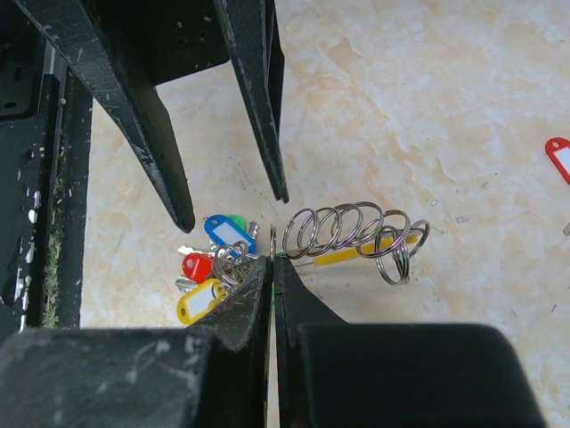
Prompt: how far are the fingertips from the yellow tag at (194, 305)? No need to be exact.
Response: Looks like 13 centimetres.

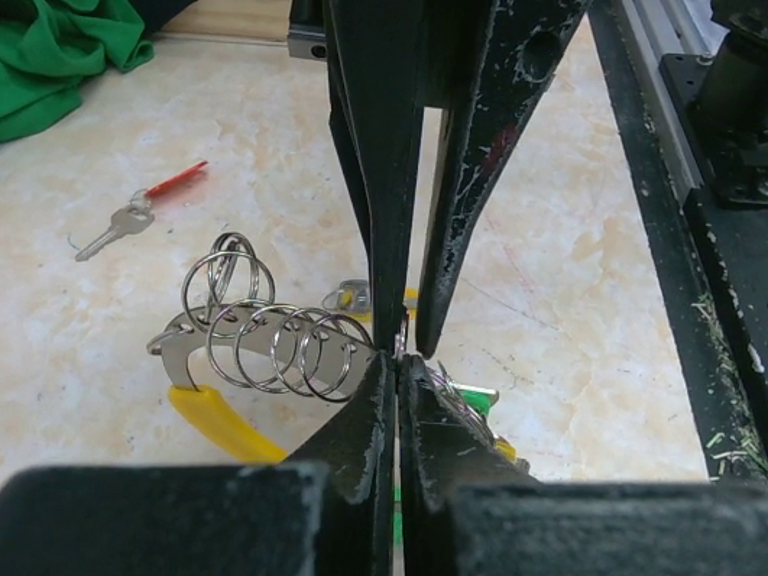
Prompt: how far are the fingertips from the green cloth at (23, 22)? No need to be exact.
Response: Looks like 42 centimetres.

